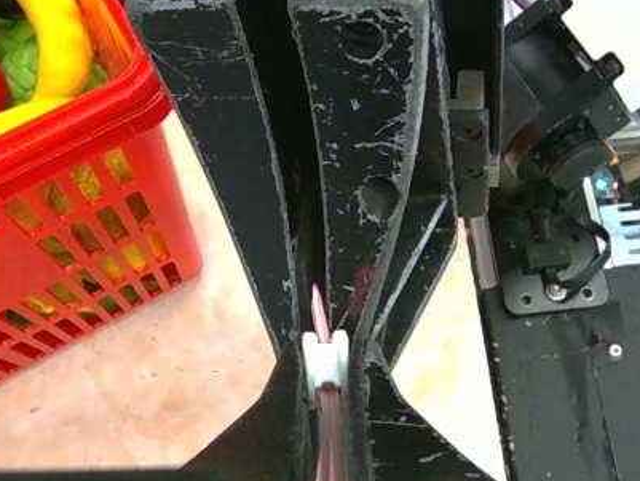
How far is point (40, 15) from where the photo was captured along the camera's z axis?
0.429m

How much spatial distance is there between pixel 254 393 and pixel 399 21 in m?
0.374

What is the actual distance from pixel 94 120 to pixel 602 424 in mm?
347

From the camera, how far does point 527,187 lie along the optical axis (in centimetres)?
43.5

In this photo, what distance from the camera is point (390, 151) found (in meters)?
0.127

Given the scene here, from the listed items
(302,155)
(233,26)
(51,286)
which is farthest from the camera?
(51,286)

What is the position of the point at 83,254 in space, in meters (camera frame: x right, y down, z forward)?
(-0.123, 0.008, 0.363)

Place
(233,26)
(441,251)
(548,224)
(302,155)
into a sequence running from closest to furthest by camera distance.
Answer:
(233,26)
(302,155)
(441,251)
(548,224)

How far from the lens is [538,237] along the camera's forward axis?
0.464 metres

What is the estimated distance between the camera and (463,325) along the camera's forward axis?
460 mm

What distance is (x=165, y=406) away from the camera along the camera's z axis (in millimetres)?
453

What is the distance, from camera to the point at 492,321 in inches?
17.97

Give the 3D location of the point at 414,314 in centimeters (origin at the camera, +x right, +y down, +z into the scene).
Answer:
(2.6, 2.0, 18.6)

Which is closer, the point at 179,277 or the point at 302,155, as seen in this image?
the point at 302,155

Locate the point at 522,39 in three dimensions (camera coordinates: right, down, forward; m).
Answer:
(0.107, -0.106, 0.366)

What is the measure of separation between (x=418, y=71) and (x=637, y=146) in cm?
43.5

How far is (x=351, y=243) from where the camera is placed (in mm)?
142

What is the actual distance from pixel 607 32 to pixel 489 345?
0.685 ft

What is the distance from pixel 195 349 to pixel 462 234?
202 mm

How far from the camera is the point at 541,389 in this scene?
436mm

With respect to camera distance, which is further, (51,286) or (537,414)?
(537,414)

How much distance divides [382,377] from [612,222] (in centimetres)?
40.6

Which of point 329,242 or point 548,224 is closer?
point 329,242
